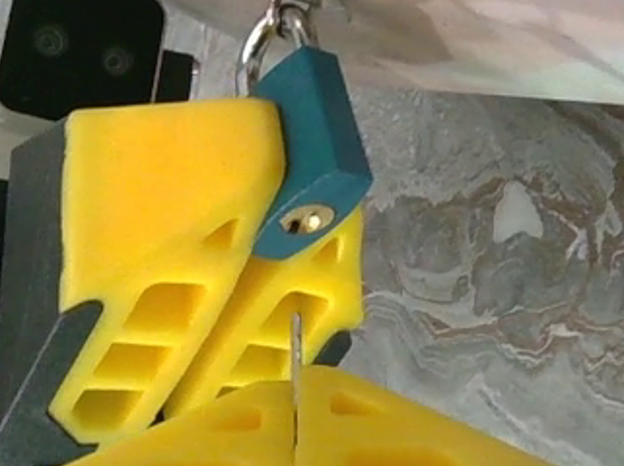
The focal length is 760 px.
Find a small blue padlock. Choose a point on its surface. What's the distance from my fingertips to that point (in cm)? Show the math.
Where the fingertips would meet: at (293, 414), depth ≈ 9.3 cm
Small blue padlock: at (327, 179), depth ≈ 10.8 cm
Ahead = object depth − fingertip depth = 10.8 − 9.3 = 1.5 cm
Right of the fingertips ≈ 0.5 cm
Down from the fingertips ≈ -2.8 cm
Distance = √(ahead² + right² + down²) = √(1.5² + 0.5² + (-2.8)²) = 3.2 cm
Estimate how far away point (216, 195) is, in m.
0.110
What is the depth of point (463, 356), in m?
0.235
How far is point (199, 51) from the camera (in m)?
0.595
